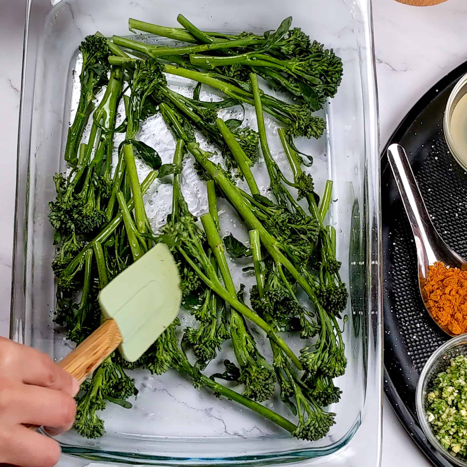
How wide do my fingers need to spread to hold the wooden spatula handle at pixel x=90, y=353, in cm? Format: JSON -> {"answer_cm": 1.6}
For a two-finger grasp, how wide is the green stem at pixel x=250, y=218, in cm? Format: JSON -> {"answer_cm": 0.7}
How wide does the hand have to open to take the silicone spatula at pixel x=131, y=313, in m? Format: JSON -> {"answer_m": 0.045}
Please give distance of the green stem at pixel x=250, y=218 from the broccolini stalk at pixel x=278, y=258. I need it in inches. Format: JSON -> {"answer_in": 1.4}
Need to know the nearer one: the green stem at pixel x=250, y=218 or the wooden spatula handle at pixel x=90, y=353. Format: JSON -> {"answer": "wooden spatula handle"}
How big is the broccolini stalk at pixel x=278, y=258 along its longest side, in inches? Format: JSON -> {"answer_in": 7.7}
